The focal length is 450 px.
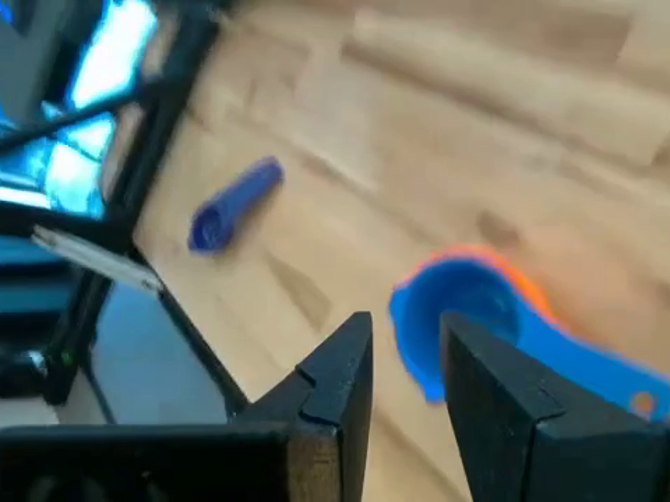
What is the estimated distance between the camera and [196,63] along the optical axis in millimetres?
576

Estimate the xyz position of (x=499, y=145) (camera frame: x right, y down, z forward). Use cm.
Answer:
(11.3, -7.2, 30.3)

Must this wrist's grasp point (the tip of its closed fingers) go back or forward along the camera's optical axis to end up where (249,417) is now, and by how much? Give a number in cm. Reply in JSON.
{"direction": "back", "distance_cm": 4.7}

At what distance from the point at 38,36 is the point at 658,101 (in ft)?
3.21

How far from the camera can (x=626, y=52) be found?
0.846 feet

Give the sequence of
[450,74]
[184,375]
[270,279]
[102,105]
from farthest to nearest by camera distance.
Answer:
1. [102,105]
2. [184,375]
3. [270,279]
4. [450,74]

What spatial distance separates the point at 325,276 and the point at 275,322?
7.3 cm

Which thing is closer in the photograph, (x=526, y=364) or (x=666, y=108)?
(x=526, y=364)

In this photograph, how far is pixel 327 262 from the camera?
15.48 inches

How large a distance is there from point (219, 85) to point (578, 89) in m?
0.41

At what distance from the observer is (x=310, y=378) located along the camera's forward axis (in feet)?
0.23

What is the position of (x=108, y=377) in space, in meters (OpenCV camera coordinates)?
(-0.305, 0.171, 0.630)

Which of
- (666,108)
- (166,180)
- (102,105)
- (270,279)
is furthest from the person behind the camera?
(166,180)

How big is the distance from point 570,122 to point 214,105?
1.348 feet

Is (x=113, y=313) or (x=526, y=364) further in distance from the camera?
(x=113, y=313)

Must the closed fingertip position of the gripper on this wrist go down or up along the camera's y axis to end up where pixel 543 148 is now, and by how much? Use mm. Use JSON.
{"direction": "up", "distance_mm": 85}

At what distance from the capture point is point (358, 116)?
394mm

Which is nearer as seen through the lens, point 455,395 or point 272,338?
point 455,395

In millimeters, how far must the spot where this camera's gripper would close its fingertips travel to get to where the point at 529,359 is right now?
35

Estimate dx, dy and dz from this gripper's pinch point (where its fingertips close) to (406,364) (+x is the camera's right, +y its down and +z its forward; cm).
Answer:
(2.4, 4.7, 15.3)

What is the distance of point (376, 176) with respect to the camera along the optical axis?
1.218 feet

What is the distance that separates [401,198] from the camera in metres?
0.35

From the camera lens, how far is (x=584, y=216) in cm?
26.1

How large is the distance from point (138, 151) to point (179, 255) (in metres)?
0.17

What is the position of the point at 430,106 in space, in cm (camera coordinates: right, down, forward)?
(7.4, -11.1, 34.5)

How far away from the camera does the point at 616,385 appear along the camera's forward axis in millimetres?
196

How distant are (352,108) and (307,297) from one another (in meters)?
0.17
